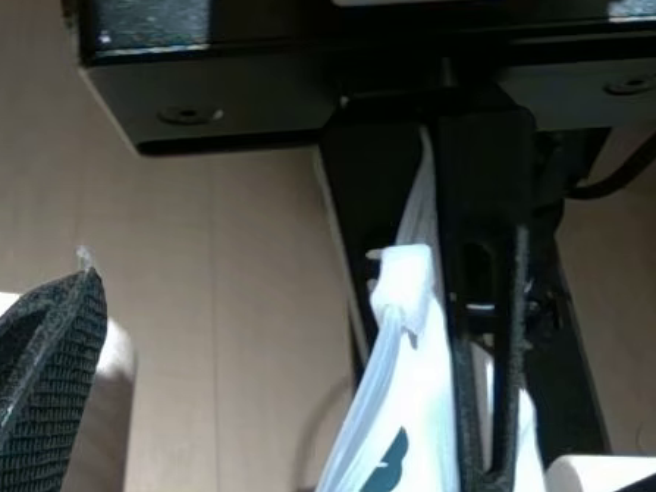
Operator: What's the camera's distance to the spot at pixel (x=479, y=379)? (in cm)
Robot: 15.9 cm.
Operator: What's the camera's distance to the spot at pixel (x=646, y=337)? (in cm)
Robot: 156.4 cm.
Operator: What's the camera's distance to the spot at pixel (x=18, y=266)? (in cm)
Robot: 135.5 cm.
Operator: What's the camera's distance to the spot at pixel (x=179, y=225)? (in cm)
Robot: 148.4 cm.
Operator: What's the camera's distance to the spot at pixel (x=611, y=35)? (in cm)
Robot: 15.0 cm.
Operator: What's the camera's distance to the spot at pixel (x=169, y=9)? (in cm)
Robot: 15.3 cm.
